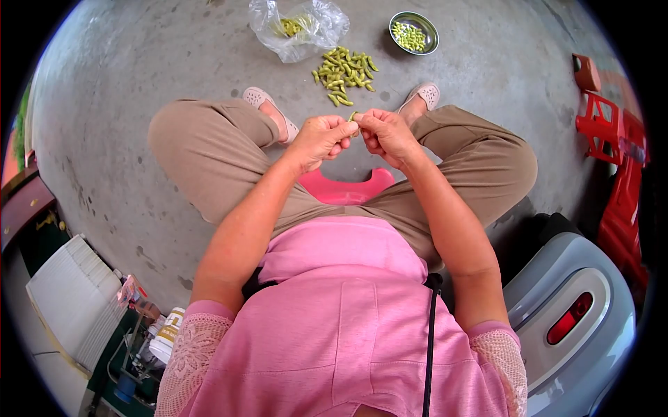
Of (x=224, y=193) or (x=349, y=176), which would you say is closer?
(x=224, y=193)

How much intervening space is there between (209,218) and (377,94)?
21.50 inches

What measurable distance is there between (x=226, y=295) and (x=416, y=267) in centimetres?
27.6

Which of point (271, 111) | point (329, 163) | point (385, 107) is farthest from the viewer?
point (329, 163)

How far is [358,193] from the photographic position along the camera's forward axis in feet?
1.554

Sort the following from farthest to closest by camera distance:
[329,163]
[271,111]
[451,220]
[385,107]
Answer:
1. [329,163]
2. [385,107]
3. [271,111]
4. [451,220]

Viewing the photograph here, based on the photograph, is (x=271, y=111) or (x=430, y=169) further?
(x=271, y=111)

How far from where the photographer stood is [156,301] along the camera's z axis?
44.04 inches

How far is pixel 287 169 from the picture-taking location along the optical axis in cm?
27.8

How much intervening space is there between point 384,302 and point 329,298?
0.180 ft

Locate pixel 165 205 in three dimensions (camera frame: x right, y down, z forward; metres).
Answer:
(-0.682, -0.049, 0.704)

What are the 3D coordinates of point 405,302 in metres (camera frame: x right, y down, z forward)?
(0.077, 0.086, 0.193)

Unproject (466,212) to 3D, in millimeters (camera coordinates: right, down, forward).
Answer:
(195, -7, 259)

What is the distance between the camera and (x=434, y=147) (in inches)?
16.24

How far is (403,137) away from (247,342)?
0.304 meters

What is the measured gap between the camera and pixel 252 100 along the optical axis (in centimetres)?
51.2

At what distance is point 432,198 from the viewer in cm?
27.6

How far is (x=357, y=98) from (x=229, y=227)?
514 millimetres

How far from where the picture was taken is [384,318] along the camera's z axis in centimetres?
18.0

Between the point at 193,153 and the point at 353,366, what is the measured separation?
30.2cm

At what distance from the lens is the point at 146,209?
715mm

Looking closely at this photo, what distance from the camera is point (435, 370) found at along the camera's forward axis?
139 mm
